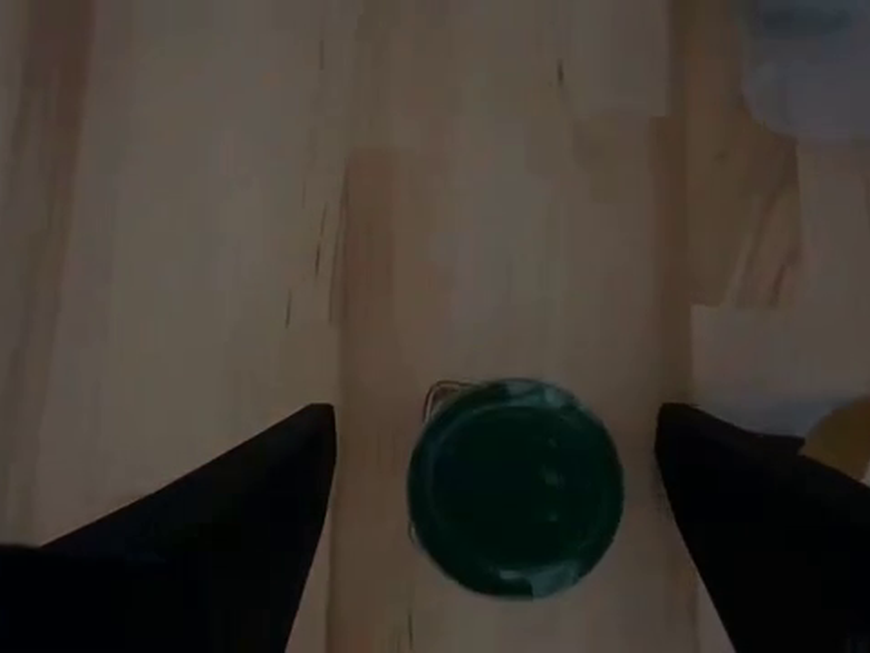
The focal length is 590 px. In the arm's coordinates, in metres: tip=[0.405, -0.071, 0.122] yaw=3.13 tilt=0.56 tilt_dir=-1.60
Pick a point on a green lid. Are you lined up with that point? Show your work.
Green lid: pixel (513, 474)
Going straight down, the gripper lands at: (497, 436)
Offset right in the image ≈ 0.004 m
Offset up in the image ≈ -0.008 m
Image right, in the arm's axes = (cos(yaw), sin(yaw)) = (cos(3.13), sin(3.13)) = (-1.000, 0.012)
Image up, in the arm's axes = (-sin(yaw), cos(yaw)) = (-0.012, -1.000)
Move = offset right × image right + offset up × image up = 0.004 × (-1.000, 0.012) + (-0.008) × (-0.012, -1.000) = (-0.004, 0.008) m
New position = tip + move = (0.405, -0.071) + (-0.004, 0.008) = (0.401, -0.063) m
Distance to move = √((-0.004)² + 0.008²) = 0.009 m
Lined up (within 0.02 m)? 0.009 < 0.02, so yes
